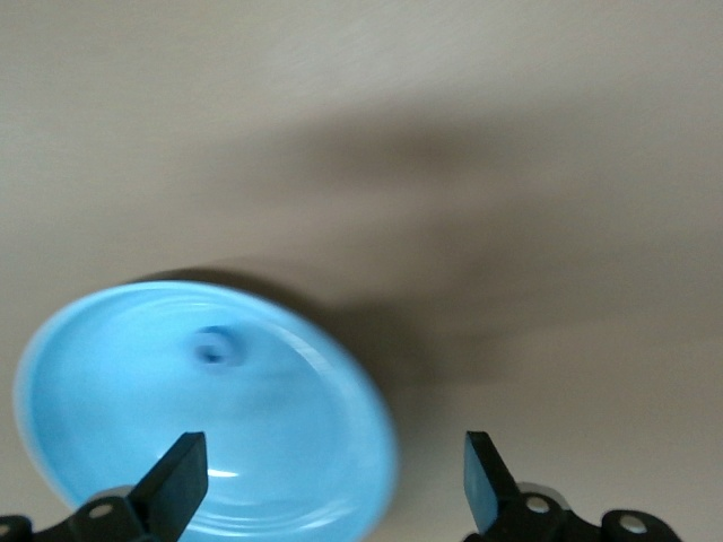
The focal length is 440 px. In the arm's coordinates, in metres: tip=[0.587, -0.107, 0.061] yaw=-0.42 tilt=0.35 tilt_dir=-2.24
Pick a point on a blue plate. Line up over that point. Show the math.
Blue plate: at (141, 364)
Spot straight below the gripper: (350, 370)
Error right in the picture ≈ -0.115 m
Error up in the picture ≈ -0.013 m
Picture right, in the arm's axes = (cos(yaw), sin(yaw)) = (cos(-0.42), sin(-0.42)) = (0.913, -0.408)
Picture up, in the arm's axes = (-sin(yaw), cos(yaw)) = (0.408, 0.913)
Move = error right × picture right + error up × picture up = -0.115 × (0.913, -0.408) + (-0.013) × (0.408, 0.913) = (-0.110, 0.035) m
New position = tip + move = (0.587, -0.107) + (-0.110, 0.035) = (0.477, -0.072) m
Distance to move = √((-0.110)² + 0.035²) = 0.115 m
Lined up to begin with (within 0.02 m)? 0.115 ≥ 0.02, so no
